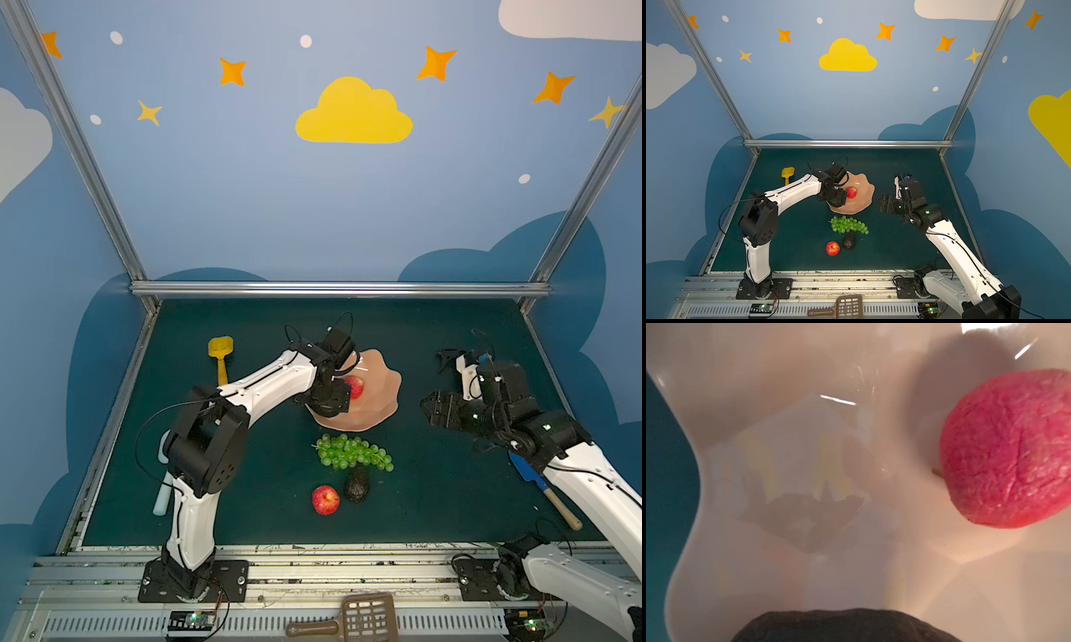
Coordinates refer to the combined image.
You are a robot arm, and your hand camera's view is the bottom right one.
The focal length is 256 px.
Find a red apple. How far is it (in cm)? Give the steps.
Location: (1023, 447)
Endpoints: (1002, 375), (1049, 517)
Apparent size = √((1049 - 1002)² + (517 - 375)²) = 150 px
Physical size ≈ 5.6 cm
Depth = focal length · physical size / apparent size = 256 · 5.6 / 150 = 9.6 cm
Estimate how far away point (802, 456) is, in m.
0.126
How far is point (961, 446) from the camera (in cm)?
10.4
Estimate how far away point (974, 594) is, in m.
0.149
